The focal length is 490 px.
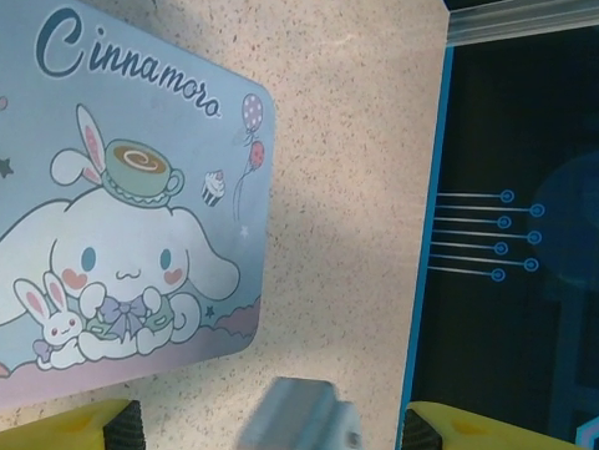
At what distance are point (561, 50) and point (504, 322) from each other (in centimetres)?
38.1

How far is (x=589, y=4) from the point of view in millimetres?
670

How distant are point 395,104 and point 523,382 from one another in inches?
15.73

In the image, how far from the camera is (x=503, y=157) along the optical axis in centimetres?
71.6

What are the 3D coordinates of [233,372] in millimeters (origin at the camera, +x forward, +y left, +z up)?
(347, 48, -107)

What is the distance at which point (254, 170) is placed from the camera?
0.232 meters

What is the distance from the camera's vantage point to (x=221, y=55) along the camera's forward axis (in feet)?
1.044

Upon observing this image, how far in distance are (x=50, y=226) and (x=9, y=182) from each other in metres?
0.018

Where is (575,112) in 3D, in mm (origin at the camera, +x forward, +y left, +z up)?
(678, -367, 149)

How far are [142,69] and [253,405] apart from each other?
11.00 inches

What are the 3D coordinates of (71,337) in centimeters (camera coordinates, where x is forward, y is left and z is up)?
(15.4, 7.6, -3.7)

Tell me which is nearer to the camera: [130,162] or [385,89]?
[130,162]

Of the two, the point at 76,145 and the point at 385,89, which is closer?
the point at 76,145

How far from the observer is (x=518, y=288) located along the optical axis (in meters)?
0.674

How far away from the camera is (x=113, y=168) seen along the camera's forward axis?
0.541 ft

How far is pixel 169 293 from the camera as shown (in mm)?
191

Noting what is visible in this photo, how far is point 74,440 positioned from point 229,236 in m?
0.153

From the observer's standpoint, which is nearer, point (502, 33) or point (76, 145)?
point (76, 145)

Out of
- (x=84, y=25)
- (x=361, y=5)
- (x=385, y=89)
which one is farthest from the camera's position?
(x=385, y=89)

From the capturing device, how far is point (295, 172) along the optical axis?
40.2 cm

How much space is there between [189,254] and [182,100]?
0.062 metres

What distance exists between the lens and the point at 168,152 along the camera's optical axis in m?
0.186

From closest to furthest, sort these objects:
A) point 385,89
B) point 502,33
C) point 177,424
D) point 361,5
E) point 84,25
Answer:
point 84,25
point 177,424
point 361,5
point 385,89
point 502,33
